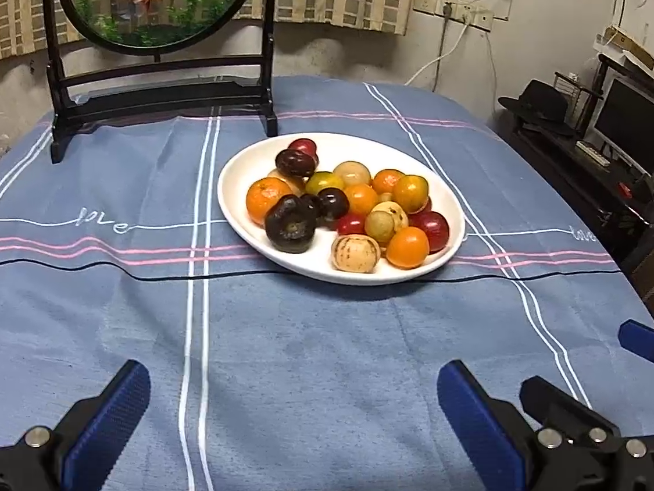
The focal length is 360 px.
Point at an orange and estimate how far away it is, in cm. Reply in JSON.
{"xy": [264, 191], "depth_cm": 32.0}
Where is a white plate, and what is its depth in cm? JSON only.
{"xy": [252, 163], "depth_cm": 39.7}
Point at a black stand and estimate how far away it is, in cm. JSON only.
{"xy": [242, 94], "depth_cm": 52.3}
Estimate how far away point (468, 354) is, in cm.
25.7
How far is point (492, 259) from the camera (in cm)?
33.6
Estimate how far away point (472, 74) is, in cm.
111.1
